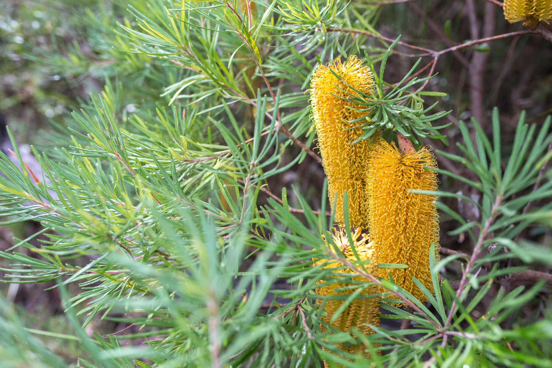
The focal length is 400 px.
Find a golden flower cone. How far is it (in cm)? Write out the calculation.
Pixel: (340, 139)
Endpoints: (335, 59), (352, 225)
Size in pixels = sqrt((352 - 335)^2 + (225 - 59)^2) = 167 px
Physical size ≈ 16.8 cm
Depth = focal length * physical size / size in pixels = 400 * 16.8 / 167 = 40.2 cm
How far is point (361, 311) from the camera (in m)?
0.347
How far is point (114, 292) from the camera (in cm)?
38.2
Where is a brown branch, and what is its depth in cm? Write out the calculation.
Pixel: (474, 255)
Endpoints: (444, 326), (499, 195)
Size in pixels = sqrt((499 - 444)^2 + (326 - 195)^2) = 142 px
Physical size ≈ 10.3 cm
Depth = focal length * physical size / size in pixels = 400 * 10.3 / 142 = 29.0 cm
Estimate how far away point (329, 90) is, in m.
0.383
